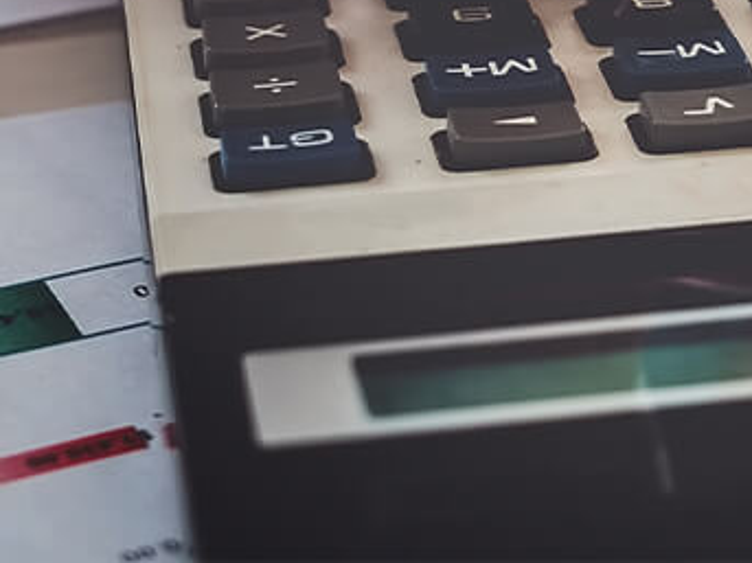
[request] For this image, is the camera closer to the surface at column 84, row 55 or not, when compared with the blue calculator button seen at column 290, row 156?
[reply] no
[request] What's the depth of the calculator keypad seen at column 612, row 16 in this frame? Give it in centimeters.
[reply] Depth: 39.7 centimeters.
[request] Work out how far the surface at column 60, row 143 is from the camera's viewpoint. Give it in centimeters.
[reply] Depth: 40.4 centimeters.
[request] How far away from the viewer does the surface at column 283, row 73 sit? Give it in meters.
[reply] It's roughly 0.378 meters from the lens.
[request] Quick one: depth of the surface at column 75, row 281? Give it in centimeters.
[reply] Maybe 37.1 centimeters.
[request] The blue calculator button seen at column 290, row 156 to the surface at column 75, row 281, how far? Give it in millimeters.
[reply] Roughly 34 millimeters.
